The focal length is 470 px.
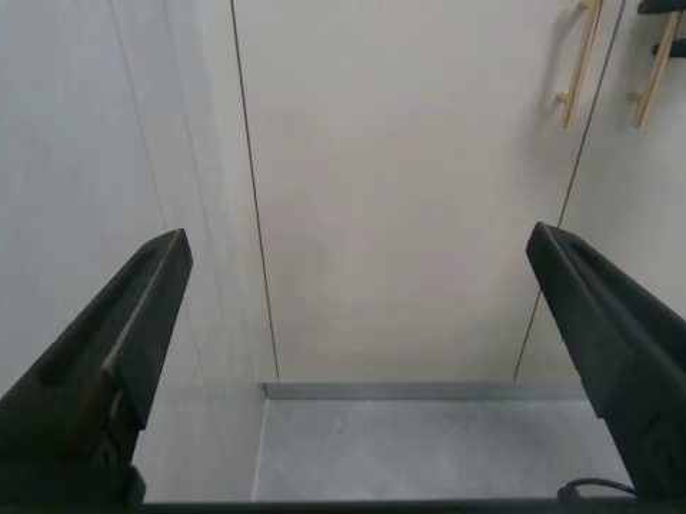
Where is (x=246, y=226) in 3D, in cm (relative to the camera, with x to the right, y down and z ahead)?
(-13.8, -4.4, 66.6)

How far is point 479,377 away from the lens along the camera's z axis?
876 mm

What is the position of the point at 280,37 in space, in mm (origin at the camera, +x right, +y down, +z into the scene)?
(-71, -247, 528)

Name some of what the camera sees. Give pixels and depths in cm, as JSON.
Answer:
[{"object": "door", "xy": [415, 186], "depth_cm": 64.3}]

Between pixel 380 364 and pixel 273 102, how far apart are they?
49.5cm

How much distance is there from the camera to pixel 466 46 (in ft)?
1.785

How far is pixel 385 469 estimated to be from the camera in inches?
31.02

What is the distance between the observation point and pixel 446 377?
2.855 feet

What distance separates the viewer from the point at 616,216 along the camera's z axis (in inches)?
27.11

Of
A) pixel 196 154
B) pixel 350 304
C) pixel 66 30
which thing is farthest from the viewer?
pixel 350 304

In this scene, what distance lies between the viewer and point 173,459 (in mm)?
449

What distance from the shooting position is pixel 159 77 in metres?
0.425

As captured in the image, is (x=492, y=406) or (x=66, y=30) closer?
(x=66, y=30)

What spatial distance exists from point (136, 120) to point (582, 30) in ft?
1.612

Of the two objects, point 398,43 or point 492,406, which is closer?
point 398,43

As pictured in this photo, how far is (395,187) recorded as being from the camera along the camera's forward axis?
64.3 cm

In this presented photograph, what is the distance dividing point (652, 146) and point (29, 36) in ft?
2.264

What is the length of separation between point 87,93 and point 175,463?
13.60 inches
